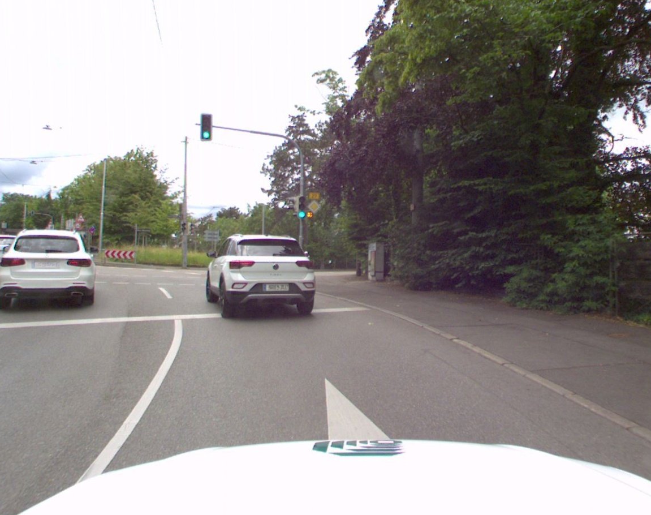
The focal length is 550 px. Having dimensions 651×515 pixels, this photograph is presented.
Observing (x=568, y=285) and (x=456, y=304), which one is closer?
(x=568, y=285)

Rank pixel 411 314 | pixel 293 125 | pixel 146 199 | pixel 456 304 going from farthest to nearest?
1. pixel 293 125
2. pixel 146 199
3. pixel 456 304
4. pixel 411 314

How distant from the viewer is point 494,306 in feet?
38.0

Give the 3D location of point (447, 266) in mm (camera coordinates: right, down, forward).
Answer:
(3292, 247, 14622)

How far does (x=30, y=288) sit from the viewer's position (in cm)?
1068

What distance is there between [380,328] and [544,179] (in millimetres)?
5315

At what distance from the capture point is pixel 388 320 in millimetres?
10052

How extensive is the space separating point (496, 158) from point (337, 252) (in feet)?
144

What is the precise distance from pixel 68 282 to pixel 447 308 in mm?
7577

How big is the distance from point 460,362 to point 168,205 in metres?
48.8

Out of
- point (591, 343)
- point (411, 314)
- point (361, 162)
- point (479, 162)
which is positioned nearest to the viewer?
point (591, 343)

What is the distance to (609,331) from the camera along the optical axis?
8.37 m

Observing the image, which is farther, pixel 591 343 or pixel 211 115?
pixel 211 115

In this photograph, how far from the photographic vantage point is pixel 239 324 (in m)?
9.84

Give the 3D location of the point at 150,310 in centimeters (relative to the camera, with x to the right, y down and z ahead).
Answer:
(-363, 107, 1168)

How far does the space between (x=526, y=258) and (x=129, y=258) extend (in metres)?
30.5

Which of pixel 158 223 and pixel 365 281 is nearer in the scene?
pixel 365 281

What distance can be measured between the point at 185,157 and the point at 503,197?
29173 millimetres

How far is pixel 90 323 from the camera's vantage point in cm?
1003

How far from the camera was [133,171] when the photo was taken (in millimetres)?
58059

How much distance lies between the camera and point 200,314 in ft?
36.1

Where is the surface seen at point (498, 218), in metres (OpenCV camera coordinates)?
(4.20, -0.95, 13.12)

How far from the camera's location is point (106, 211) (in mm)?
53116
